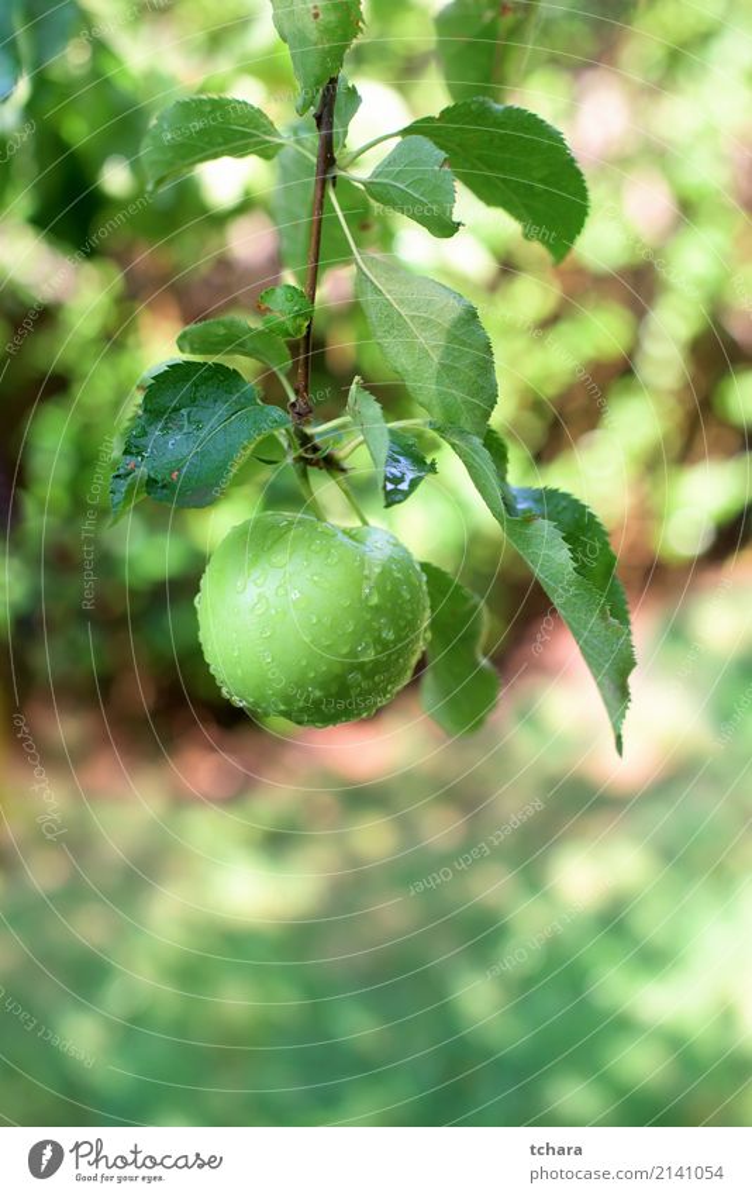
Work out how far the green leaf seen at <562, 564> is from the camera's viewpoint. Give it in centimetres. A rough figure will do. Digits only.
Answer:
46
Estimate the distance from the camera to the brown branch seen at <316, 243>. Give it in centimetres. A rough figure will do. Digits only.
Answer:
49
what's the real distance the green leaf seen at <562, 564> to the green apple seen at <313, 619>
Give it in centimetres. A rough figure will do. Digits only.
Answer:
7
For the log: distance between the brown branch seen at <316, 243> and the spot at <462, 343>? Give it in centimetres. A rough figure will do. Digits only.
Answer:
5
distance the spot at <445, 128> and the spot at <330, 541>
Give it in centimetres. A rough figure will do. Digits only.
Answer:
13
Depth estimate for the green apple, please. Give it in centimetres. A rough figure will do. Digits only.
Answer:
49
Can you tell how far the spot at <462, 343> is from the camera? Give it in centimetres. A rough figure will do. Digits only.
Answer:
48
